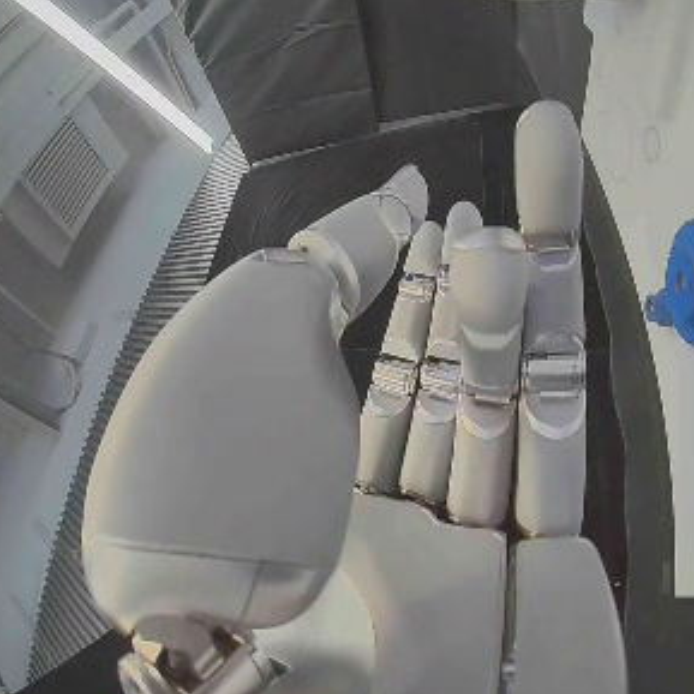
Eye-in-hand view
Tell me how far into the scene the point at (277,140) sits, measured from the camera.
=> 124.3cm
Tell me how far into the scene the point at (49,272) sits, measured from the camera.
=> 114.1cm
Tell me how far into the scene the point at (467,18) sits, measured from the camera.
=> 76.2cm
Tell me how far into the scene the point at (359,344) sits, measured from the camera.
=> 81.4cm
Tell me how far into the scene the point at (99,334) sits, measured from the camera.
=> 118.3cm
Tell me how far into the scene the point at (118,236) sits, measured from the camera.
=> 138.7cm
